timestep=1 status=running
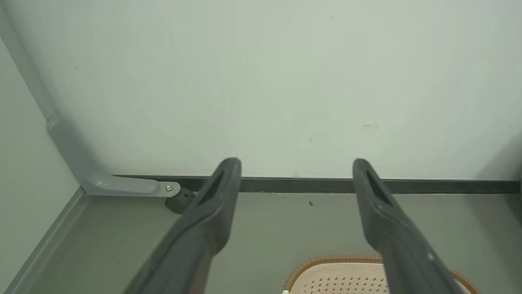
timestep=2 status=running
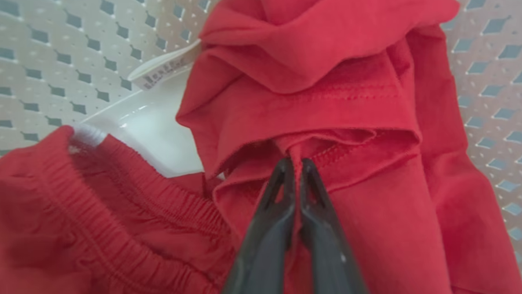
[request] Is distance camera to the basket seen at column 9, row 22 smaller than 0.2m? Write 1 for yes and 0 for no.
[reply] 1
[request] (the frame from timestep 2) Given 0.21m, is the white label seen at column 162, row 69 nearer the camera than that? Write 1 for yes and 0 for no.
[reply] 1
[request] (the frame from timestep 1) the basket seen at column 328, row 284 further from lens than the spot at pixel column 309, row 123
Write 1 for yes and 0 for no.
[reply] 0
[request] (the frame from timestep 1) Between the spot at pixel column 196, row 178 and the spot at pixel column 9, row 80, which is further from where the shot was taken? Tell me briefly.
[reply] Farther: the spot at pixel column 196, row 178
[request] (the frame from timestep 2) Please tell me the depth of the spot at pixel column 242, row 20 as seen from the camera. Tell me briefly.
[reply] Estimated at 0.098m.
